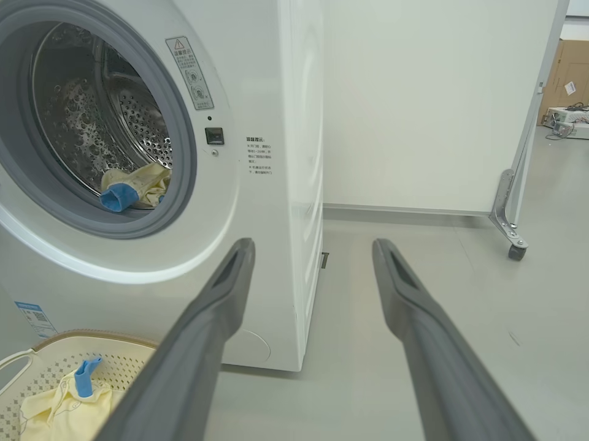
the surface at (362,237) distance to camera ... 88.5 cm
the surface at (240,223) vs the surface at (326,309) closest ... the surface at (240,223)
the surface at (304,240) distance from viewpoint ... 43.3 cm
